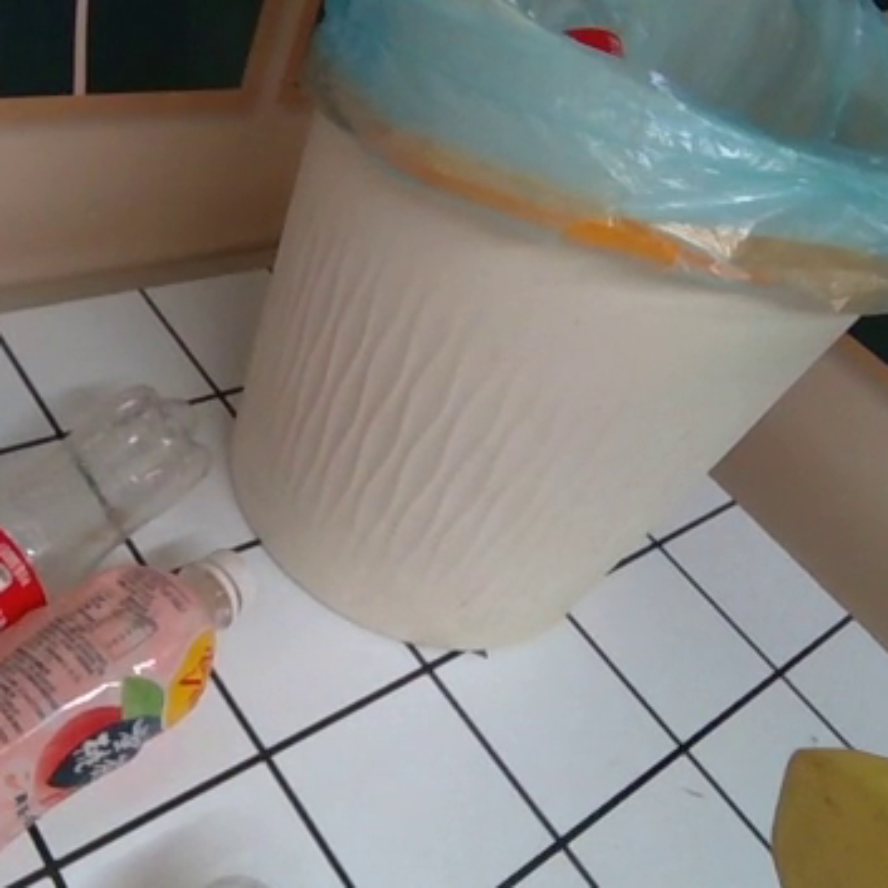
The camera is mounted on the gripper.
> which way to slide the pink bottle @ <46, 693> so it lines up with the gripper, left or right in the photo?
right
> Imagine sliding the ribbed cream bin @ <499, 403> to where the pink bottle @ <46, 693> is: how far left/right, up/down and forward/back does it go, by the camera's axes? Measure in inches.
left by 6.5 inches, down by 4.1 inches and back by 0.8 inches
